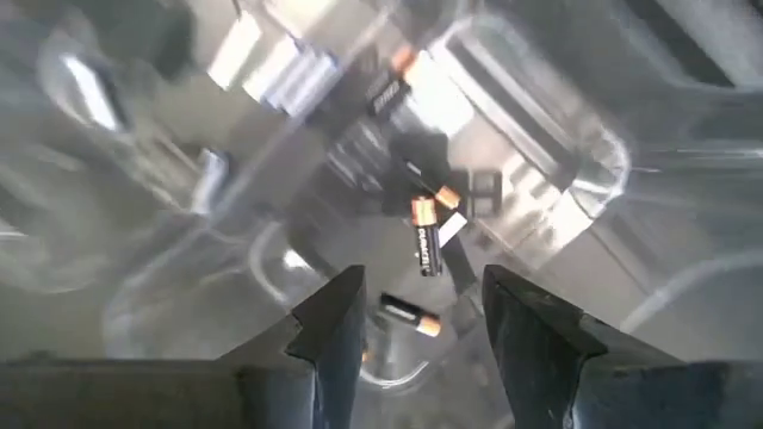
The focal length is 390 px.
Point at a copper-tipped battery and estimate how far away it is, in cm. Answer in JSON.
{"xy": [401, 310], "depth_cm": 26.3}
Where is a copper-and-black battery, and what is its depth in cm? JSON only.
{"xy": [422, 203], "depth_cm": 24.8}
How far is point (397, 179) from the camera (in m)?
0.250
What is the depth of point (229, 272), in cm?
27.3
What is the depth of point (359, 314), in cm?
9.5
